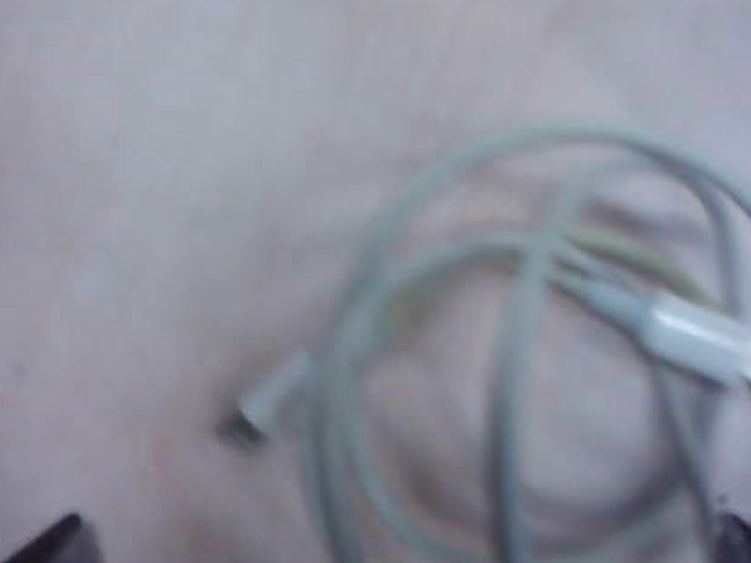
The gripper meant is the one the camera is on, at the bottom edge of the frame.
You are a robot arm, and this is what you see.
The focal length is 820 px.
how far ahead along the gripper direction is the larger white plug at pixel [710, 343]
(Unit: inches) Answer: About 2.1 in.
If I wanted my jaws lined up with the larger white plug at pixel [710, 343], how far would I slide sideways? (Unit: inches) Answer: Right by 2.0 in.
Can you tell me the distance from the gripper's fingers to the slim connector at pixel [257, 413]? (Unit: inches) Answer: About 2.0 in.
